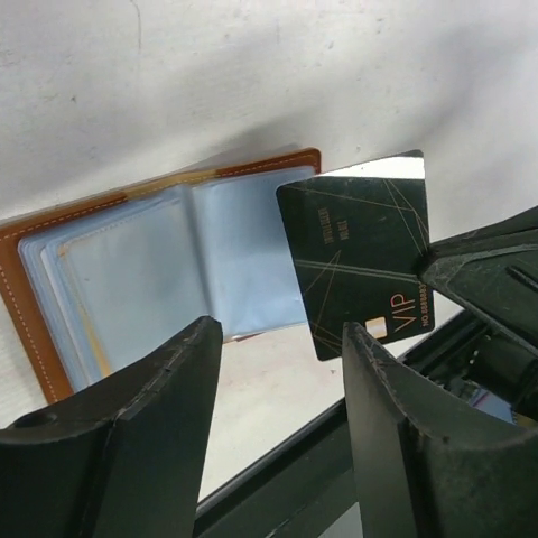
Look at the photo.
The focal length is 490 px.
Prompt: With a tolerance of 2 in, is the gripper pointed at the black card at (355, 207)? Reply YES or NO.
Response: YES

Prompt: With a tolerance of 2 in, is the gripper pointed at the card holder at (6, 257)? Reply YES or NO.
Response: NO

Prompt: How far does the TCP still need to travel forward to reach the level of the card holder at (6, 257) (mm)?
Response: About 39 mm

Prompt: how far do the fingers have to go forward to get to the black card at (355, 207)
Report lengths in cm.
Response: About 5.4 cm

